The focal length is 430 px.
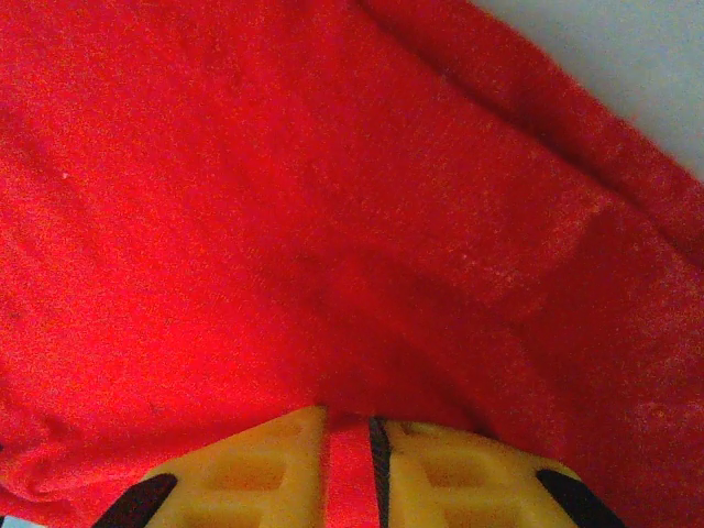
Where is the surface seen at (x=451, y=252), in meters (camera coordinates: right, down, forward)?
(0.019, -0.002, 0.077)

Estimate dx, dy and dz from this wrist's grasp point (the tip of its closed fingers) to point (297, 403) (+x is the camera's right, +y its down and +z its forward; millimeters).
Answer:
(-12, -4, 3)

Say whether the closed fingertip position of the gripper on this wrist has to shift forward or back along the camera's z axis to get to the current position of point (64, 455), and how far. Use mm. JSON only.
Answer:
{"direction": "forward", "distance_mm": 33}

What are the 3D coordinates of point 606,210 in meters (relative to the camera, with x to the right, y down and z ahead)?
(0.041, -0.009, 0.067)

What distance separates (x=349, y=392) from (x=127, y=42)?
3.09 inches

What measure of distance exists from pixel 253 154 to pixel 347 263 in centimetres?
2.7

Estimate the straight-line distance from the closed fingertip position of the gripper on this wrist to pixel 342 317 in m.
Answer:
0.025

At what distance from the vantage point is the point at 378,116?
7.0 cm

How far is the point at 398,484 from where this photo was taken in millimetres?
62

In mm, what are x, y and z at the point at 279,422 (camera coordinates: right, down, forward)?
(-13, 29, 81)

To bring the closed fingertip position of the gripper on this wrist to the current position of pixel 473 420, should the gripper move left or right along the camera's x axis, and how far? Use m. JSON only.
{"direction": "right", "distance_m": 0.024}

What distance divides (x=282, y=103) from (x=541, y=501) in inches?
2.80

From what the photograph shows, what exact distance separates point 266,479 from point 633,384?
6.8 centimetres

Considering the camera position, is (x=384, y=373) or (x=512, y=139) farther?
(x=384, y=373)

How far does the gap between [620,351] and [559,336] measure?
0.011 m

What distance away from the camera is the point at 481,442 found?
71mm

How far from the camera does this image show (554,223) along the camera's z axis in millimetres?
71

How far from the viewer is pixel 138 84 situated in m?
0.080

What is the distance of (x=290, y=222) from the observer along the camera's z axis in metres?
0.084

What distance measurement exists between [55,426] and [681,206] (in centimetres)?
15.6

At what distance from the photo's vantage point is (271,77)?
0.236ft

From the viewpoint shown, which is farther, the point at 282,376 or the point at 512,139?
the point at 282,376

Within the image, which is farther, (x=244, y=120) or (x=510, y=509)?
(x=244, y=120)

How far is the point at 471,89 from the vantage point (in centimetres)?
6.6

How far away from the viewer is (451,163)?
0.071 metres
